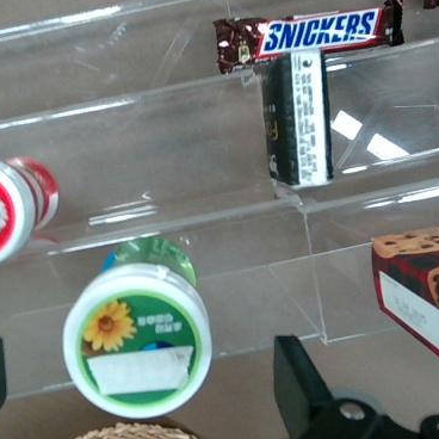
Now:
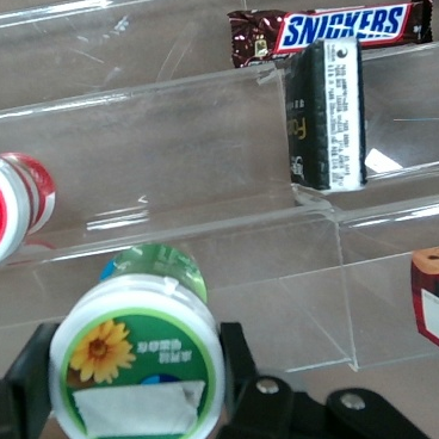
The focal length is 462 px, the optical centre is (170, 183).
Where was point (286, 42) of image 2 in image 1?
[267, 47]
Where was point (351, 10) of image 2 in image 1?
[326, 15]
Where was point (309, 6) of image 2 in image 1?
[288, 12]
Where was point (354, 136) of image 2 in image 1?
[320, 137]
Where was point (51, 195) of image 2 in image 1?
[54, 194]
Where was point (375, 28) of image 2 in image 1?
[349, 31]
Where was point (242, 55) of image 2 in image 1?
[227, 60]
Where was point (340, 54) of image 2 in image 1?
[305, 64]
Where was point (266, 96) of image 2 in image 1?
[250, 97]
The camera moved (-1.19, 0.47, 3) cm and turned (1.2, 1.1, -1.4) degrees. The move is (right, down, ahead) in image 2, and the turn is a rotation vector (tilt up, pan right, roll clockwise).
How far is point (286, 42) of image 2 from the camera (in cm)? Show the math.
In image 1: (267, 47)
Lens distortion: small
With the camera's turn undone = (267, 47) rotated by (-1.2, -1.1, 1.4) degrees = (260, 60)
Parallax in x = 260 - 286 = -26 px
Pixels from centre = 260 - 170 = 90 px
Depth = (focal length * move right - pixels from centre * move ahead) / parallax = (462 * (-1.19) - 90 * 3) / (-26) = (-549.78 - 270) / (-26) = -819.78 / (-26) = 31.5 cm
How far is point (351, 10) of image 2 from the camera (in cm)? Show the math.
In image 1: (326, 15)
Lens distortion: small
With the camera's turn undone = (326, 15) rotated by (-1.2, -1.1, 1.4) degrees = (319, 31)
Parallax in x = 319 - 351 = -32 px
Pixels from centre = 319 - 170 = 149 px
Depth = (focal length * move right - pixels from centre * move ahead) / parallax = (462 * (-1.19) - 149 * 3) / (-32) = (-549.78 - 447) / (-32) = -996.78 / (-32) = 31.1 cm
